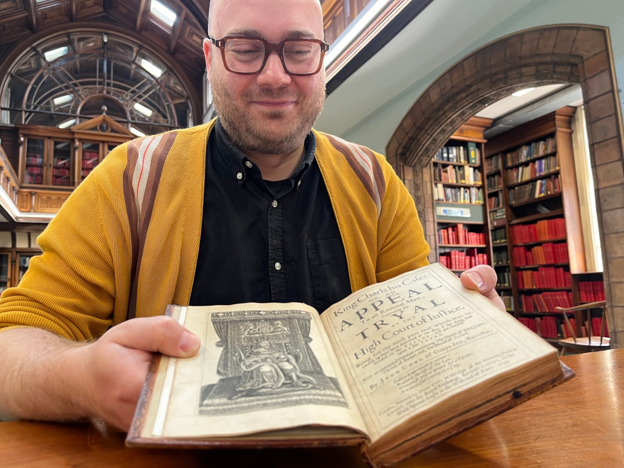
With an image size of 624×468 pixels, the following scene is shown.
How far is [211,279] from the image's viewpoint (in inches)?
42.5

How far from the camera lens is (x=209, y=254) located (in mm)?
1085

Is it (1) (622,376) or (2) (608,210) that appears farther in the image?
(2) (608,210)

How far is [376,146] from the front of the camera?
19.7ft

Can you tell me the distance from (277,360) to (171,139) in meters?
0.83

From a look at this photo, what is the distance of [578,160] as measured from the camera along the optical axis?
6.34 metres

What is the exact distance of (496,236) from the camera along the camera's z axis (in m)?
7.57

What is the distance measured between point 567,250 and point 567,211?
22.1 inches

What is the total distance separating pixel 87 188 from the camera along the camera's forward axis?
3.30 feet

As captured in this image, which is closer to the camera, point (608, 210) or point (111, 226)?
point (111, 226)

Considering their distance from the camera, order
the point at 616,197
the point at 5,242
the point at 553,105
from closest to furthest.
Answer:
1. the point at 616,197
2. the point at 553,105
3. the point at 5,242

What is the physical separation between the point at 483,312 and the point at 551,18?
3.79 metres

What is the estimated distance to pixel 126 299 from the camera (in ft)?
3.31

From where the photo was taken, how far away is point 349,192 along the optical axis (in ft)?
4.03

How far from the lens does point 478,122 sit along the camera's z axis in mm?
6859

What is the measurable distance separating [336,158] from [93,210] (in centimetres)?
68

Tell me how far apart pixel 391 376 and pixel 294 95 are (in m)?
0.80

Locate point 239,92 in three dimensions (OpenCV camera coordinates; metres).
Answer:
(-0.18, -0.36, 1.10)

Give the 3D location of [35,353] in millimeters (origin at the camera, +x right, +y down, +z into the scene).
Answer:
(-422, 184, 666)

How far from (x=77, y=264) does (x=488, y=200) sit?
7.67 meters

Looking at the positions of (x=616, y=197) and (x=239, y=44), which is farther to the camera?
(x=616, y=197)

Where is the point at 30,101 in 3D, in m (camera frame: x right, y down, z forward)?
(-7.88, -3.73, 12.20)

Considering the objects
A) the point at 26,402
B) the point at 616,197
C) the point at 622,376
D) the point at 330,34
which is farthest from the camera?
the point at 330,34
